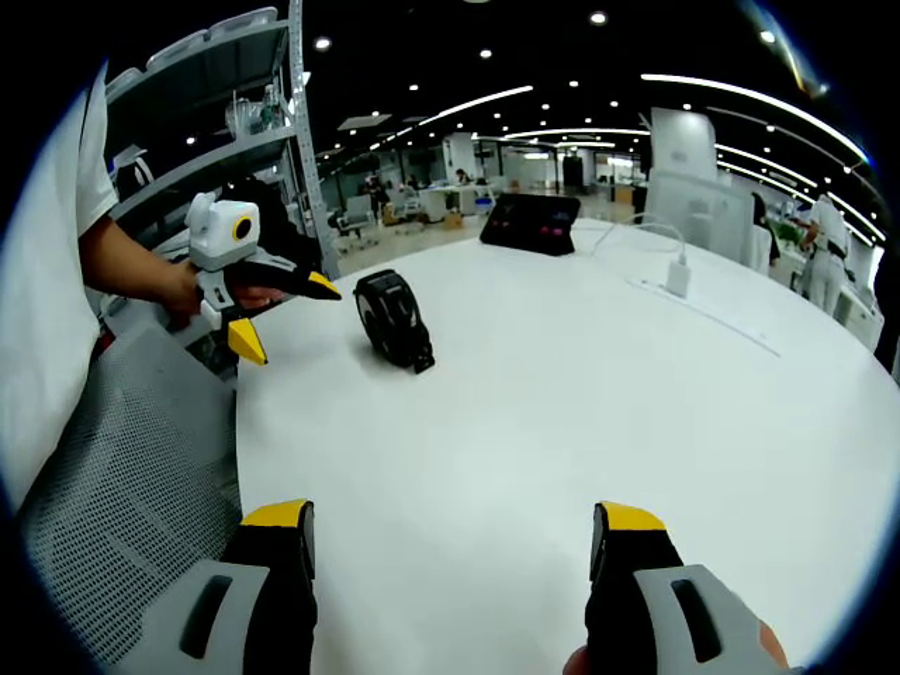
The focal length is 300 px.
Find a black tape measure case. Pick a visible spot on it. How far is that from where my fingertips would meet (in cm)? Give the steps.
Where the fingertips would meet: at (463, 493), depth ~ 12.5 cm
Black tape measure case: at (386, 301), depth ~ 27.4 cm
Ahead = object depth - fingertip depth = 27.4 - 12.5 = 14.9 cm
Right of the fingertips ~ -6.9 cm
Down from the fingertips ~ -11.4 cm
Total distance = sqrt(ahead**2 + right**2 + down**2) = sqrt(14.9**2 + (-6.9)**2 + (-11.4)**2) = 20.0 cm
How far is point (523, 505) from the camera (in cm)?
16.2
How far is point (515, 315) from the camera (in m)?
0.370
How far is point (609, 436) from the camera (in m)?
0.194
